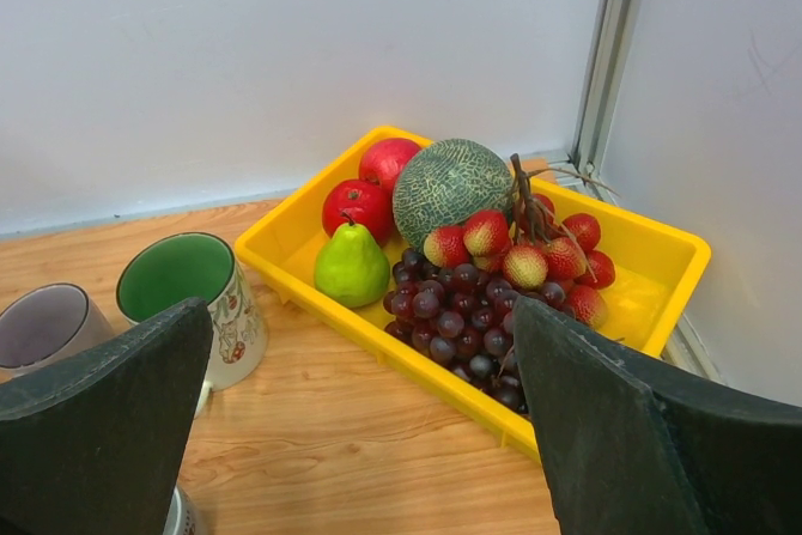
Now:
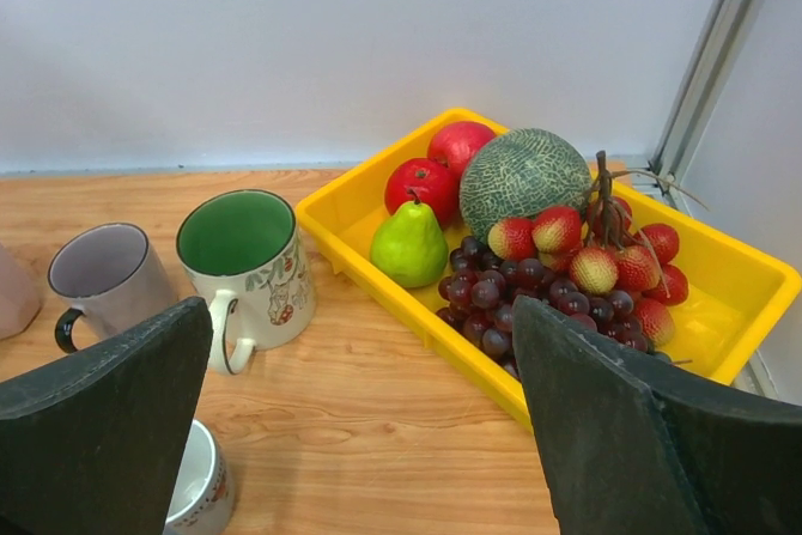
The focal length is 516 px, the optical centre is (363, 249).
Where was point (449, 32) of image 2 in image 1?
[363, 56]
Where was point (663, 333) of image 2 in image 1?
[598, 315]
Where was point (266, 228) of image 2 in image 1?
[206, 268]
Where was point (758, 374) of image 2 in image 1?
[689, 339]
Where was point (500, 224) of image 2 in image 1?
[433, 234]
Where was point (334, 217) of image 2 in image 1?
[276, 247]
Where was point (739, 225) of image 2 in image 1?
[653, 204]
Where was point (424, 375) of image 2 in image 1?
[381, 390]
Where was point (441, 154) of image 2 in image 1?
[371, 173]
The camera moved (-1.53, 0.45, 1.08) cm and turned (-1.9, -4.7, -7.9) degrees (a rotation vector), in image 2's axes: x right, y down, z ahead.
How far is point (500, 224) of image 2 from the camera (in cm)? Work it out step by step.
Same point in image 1: (433, 234)
Lens distortion: small
Without the rotation = (433, 234) rotated by (1.9, 4.7, 7.9) degrees = (479, 229)
Shift in x = 479 - 500 = -21 px
Pixels from centre = 479 - 363 = 116 px
Depth = (focal length * move right - pixels from centre * move ahead) / shift = (516 * (-1.53) - 116 * 1.08) / (-21) = (-789.48 - 125.28) / (-21) = -914.76 / (-21) = 43.6 cm
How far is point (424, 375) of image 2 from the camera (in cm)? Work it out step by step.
Same point in image 1: (381, 390)
Lens distortion: small
Without the rotation = (381, 390) rotated by (1.9, 4.7, 7.9) degrees = (405, 376)
Shift in x = 405 - 424 = -19 px
Pixels from centre = 405 - 363 = 42 px
Depth = (focal length * move right - pixels from centre * move ahead) / shift = (516 * (-1.53) - 42 * 1.08) / (-19) = (-789.48 - 45.36) / (-19) = -834.84 / (-19) = 43.9 cm
